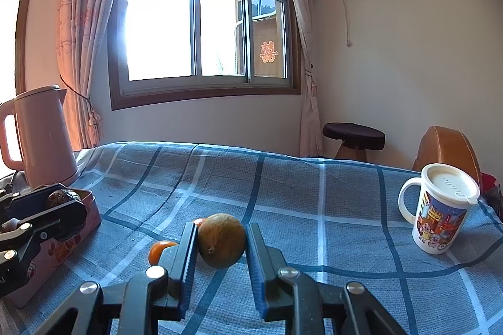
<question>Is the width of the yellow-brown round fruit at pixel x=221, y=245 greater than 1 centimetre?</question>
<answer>yes</answer>
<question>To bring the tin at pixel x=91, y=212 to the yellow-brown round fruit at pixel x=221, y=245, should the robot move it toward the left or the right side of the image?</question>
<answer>right</answer>
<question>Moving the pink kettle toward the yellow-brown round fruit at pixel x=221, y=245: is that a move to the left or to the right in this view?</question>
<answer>right</answer>
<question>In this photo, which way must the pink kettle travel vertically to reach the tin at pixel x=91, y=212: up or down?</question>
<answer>down</answer>
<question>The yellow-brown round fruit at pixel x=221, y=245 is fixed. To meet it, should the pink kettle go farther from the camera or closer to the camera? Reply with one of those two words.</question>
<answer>closer</answer>
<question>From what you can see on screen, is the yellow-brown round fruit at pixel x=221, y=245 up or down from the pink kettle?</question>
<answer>down</answer>
